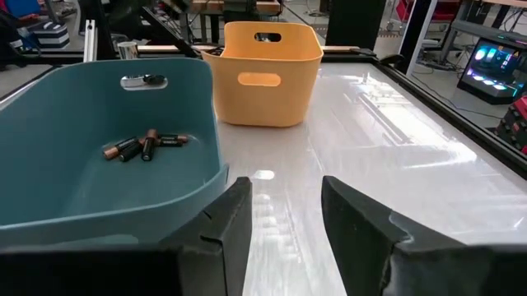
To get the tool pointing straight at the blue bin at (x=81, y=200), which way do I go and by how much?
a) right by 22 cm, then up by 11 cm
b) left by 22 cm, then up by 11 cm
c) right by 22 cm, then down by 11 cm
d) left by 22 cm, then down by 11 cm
d) left by 22 cm, then down by 11 cm
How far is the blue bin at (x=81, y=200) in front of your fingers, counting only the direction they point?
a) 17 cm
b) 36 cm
a) 17 cm
